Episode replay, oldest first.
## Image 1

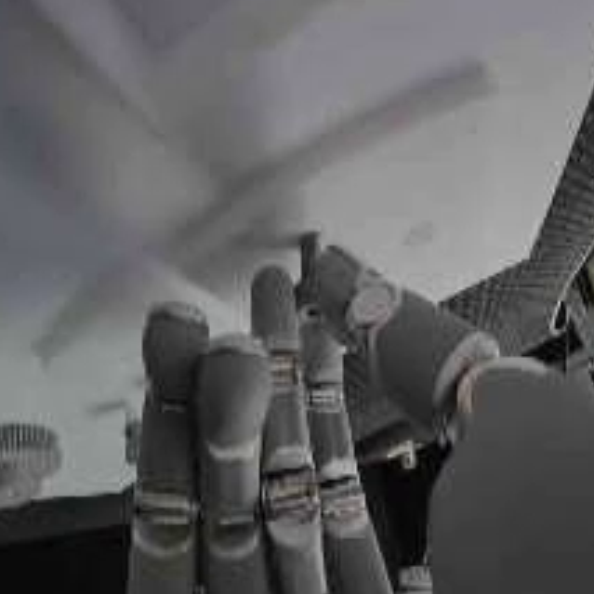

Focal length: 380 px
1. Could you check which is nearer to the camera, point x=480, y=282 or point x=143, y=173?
Point x=143, y=173.
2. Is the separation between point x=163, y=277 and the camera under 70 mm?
Nope.
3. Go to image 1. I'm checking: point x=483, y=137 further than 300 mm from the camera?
Nope.
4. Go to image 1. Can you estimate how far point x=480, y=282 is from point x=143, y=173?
231 mm.
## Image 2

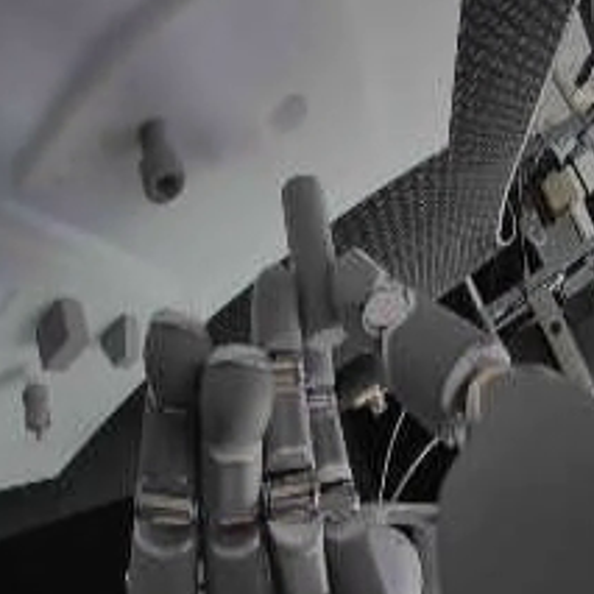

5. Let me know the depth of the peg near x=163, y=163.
113 mm.
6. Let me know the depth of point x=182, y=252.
191 mm.
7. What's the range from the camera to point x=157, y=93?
114 mm.
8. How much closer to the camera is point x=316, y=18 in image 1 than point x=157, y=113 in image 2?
39 mm.
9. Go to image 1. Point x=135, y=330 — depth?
152 mm.
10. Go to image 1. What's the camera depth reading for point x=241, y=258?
139 mm.
